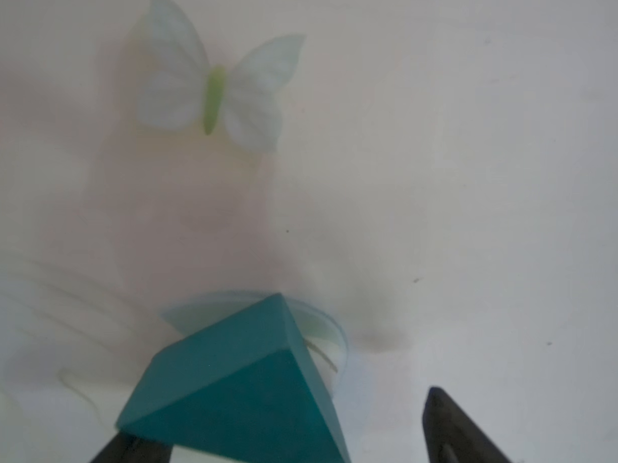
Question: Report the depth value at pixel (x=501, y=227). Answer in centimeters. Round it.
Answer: Approx. 11cm

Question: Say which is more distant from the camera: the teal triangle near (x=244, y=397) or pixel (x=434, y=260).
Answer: Pixel (x=434, y=260)

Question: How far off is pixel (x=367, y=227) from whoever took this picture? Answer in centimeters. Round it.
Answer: Approx. 11cm

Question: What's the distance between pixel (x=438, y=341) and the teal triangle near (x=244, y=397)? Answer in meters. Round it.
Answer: Approx. 0.07m

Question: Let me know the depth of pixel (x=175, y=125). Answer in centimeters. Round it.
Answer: Approx. 9cm

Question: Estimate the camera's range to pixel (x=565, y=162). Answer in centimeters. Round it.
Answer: Approx. 11cm

